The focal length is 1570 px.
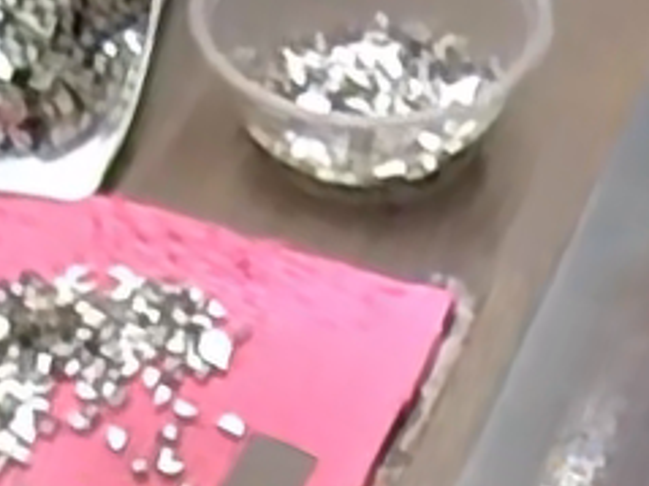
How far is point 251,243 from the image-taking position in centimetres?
45.8

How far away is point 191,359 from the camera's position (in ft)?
1.398

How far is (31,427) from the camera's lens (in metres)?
0.412

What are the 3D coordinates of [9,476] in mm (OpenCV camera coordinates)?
(-80, 59, 404)

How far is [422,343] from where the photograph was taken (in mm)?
437

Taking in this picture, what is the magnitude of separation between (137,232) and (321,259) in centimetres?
5.6

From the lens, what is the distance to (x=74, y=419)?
41.4cm

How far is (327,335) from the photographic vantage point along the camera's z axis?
0.437 metres

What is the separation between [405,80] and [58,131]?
112mm

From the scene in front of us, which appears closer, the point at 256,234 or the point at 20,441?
the point at 20,441

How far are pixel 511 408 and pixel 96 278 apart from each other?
0.123 meters

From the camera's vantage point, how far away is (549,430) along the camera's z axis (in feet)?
1.379

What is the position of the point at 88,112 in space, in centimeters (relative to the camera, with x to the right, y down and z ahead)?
(-7.3, -4.0, 49.0)

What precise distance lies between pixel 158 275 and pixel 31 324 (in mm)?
40

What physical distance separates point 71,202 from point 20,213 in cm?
1.5

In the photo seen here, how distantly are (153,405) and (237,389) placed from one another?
0.023 m

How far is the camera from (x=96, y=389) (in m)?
0.420

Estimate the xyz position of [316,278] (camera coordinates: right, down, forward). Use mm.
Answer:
(-2, 10, 450)

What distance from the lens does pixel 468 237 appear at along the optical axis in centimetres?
47.5

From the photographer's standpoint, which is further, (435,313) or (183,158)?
(183,158)

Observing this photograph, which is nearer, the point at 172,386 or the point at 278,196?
the point at 172,386
